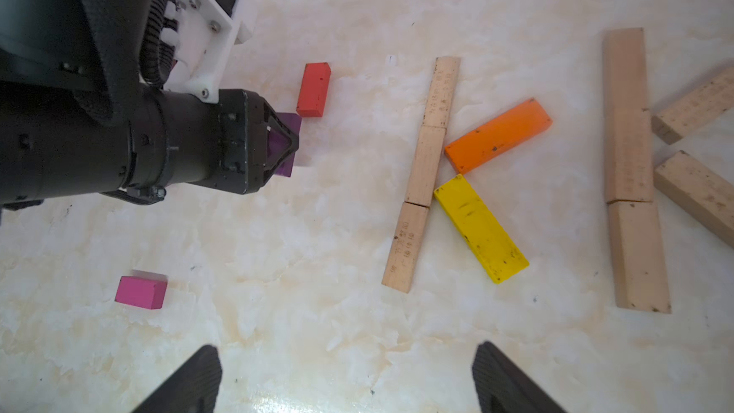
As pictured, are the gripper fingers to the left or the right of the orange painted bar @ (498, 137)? left
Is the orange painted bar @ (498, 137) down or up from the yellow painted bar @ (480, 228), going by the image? up
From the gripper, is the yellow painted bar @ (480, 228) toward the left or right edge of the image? right
